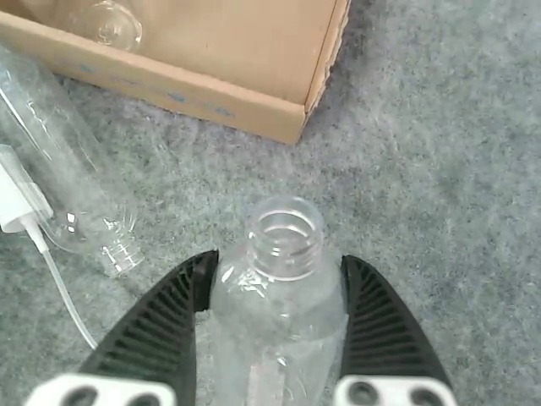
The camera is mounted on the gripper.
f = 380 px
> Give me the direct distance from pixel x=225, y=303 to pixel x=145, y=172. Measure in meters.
approximately 0.125 metres
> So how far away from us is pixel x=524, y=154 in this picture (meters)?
approximately 0.229 metres
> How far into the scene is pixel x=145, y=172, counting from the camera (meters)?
approximately 0.222 metres
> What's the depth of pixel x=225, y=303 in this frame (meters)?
approximately 0.123 metres
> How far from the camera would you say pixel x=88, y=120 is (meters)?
approximately 0.221 metres
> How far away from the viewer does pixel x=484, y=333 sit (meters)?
approximately 0.209 metres
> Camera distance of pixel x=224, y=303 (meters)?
approximately 0.123 metres
